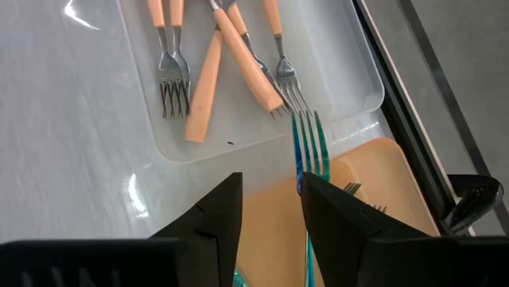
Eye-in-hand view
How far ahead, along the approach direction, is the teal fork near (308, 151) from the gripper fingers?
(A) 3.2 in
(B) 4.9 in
A
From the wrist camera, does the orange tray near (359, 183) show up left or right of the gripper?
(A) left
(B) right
B
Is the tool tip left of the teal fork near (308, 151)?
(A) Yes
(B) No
A
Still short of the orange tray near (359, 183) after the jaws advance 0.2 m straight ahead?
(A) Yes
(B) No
B
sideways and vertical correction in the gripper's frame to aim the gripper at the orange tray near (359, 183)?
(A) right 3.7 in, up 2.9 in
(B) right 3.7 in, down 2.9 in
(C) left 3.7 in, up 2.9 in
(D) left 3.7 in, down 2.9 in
B
